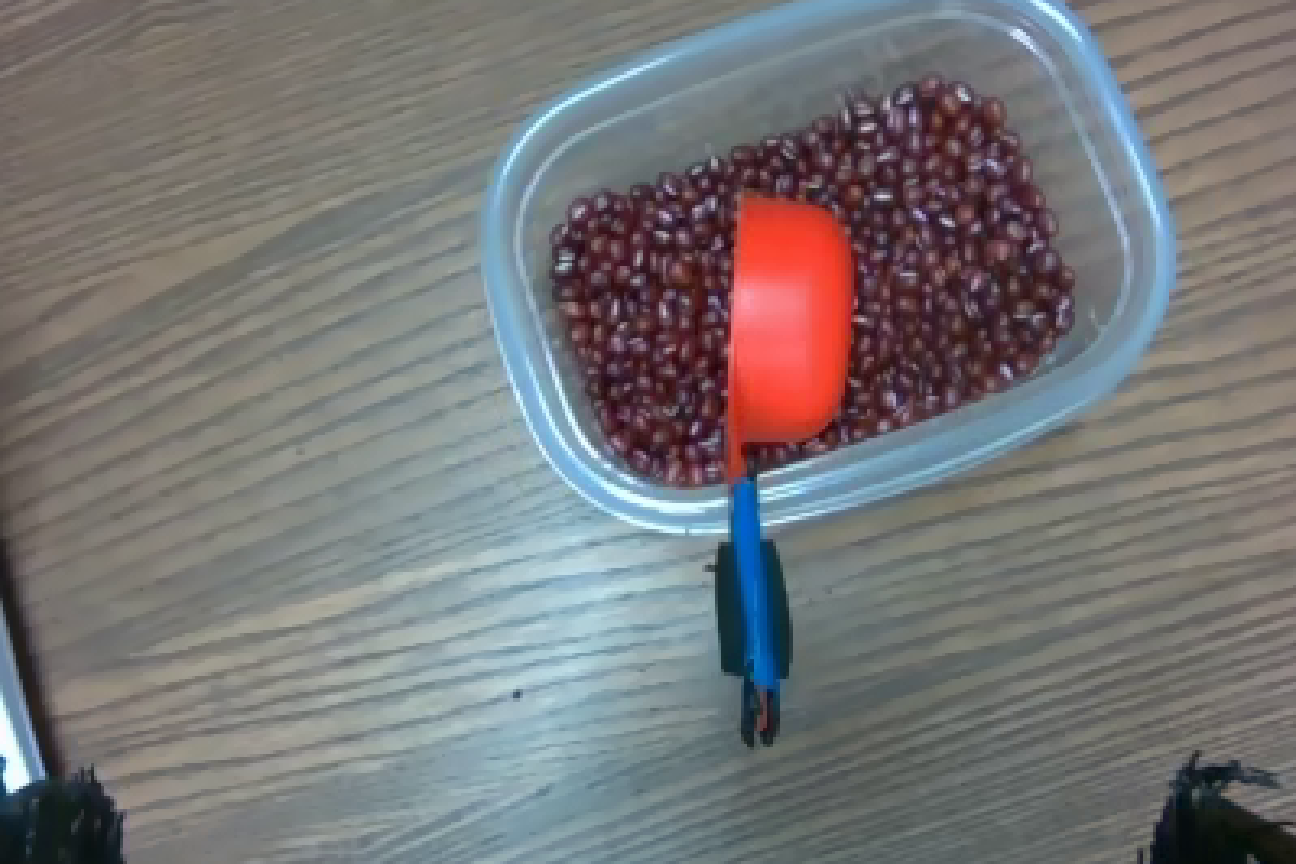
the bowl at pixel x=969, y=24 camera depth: 266 millimetres
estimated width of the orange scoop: 29 millimetres
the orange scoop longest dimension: 58 millimetres
